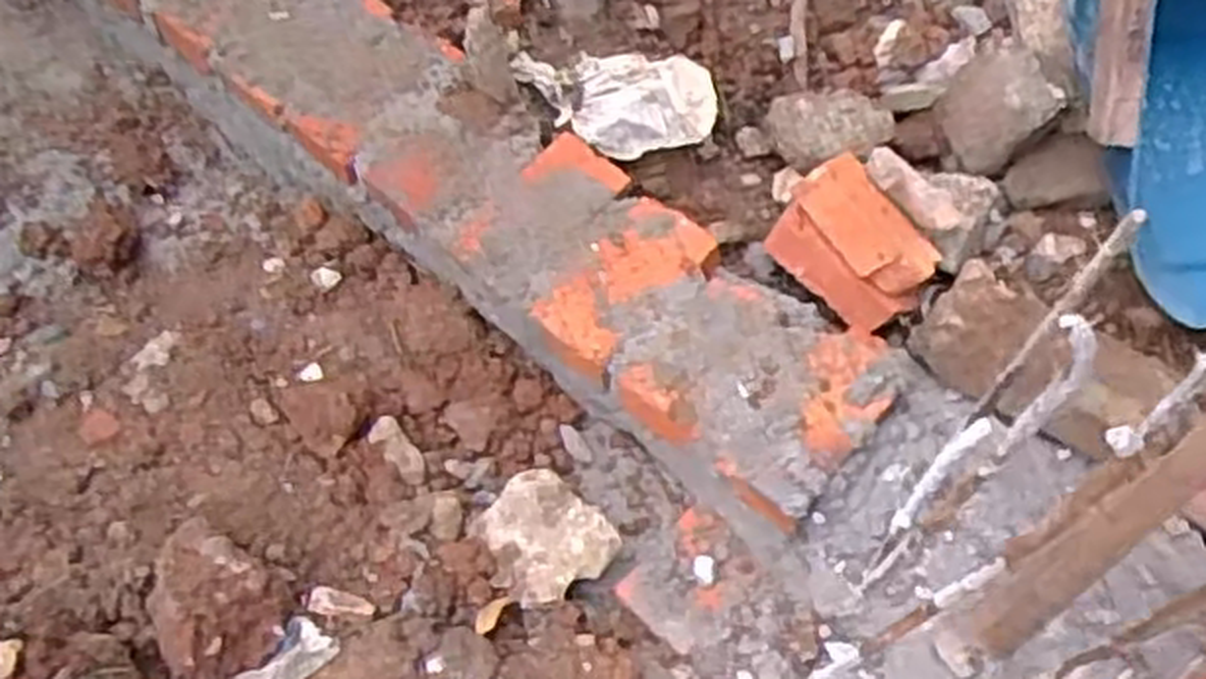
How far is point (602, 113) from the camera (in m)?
1.027
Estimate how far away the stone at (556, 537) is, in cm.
90.4
